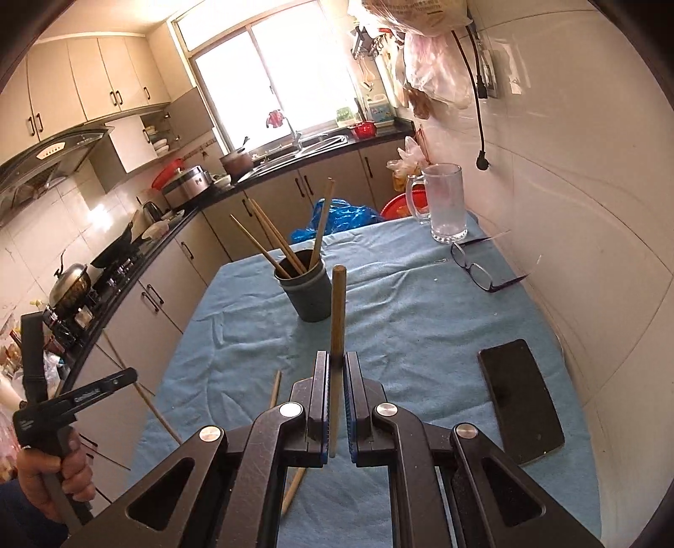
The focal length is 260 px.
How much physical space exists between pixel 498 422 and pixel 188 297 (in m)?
1.496

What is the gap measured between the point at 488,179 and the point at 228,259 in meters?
1.707

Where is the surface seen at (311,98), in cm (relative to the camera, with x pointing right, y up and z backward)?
(-16.0, 146.9, -156.7)

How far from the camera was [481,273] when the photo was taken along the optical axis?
395 millimetres

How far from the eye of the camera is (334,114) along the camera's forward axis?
164.8 centimetres

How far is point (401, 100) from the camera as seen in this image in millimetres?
832

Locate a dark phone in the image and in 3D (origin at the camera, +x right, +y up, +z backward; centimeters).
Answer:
(520, 396), at (22.2, -12.4, -22.6)

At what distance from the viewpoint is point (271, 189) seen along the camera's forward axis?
1.461 metres

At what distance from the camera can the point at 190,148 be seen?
5.540ft

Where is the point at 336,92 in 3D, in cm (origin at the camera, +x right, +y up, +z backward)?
(2.9, 150.0, -153.1)

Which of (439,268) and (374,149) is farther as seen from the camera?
(374,149)

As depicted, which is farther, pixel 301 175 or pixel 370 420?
pixel 301 175

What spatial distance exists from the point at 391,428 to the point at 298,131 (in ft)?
6.910

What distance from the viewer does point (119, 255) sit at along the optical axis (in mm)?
1060

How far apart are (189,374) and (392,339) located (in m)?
0.389

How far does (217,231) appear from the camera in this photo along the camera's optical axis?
1.654 meters

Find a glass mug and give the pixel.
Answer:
(445,202)

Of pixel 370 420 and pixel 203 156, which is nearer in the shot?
pixel 370 420

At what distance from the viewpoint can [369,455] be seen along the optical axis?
64 millimetres
